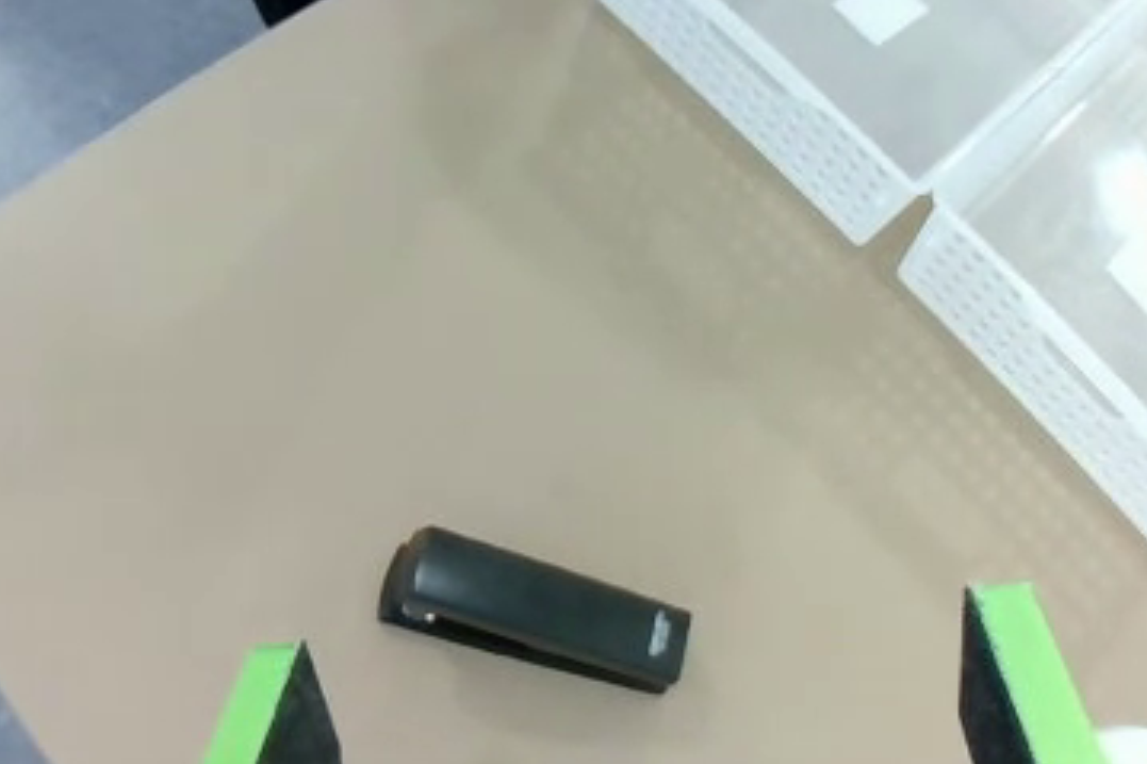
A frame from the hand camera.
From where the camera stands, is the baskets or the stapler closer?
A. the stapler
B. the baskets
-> A.
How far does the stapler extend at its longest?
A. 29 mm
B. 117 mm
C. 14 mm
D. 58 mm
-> B.
